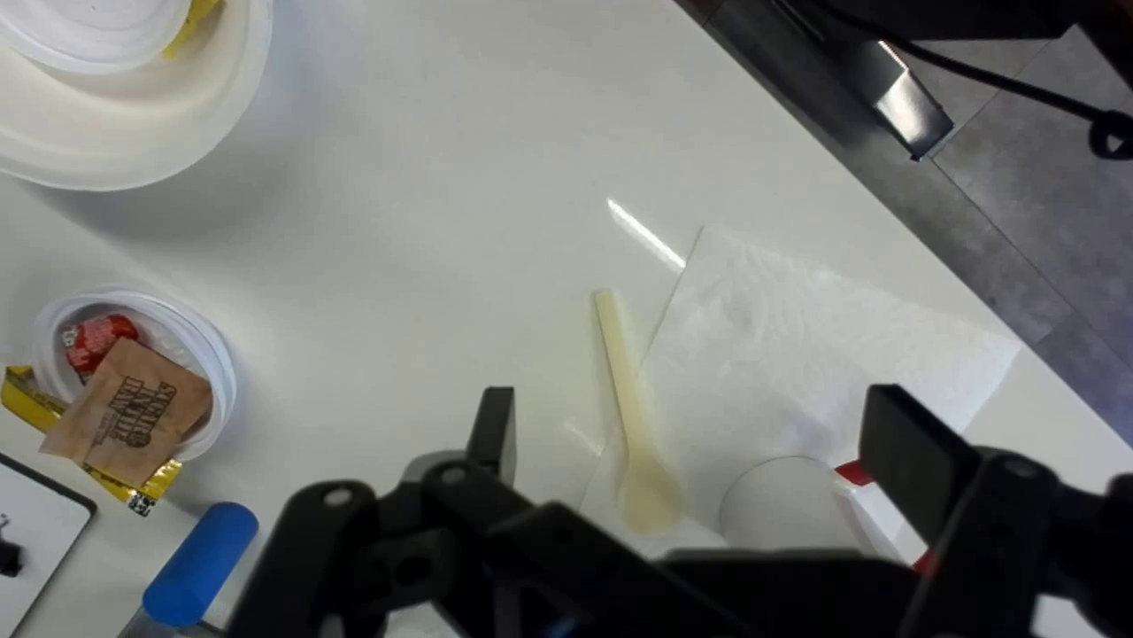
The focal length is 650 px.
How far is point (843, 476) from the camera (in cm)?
33.4
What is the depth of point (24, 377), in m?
0.31
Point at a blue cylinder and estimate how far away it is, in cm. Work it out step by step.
Pixel: (182, 590)
Edge pixels: (179, 547), (224, 582)
Size in pixels = √((224 - 179)² + (582 - 547)²) = 57 px
Actual size ≈ 2.9 cm
Depth = focal length · actual size / size in pixels = 650 · 2.9 / 57 = 33.1 cm
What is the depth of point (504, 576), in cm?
9.4
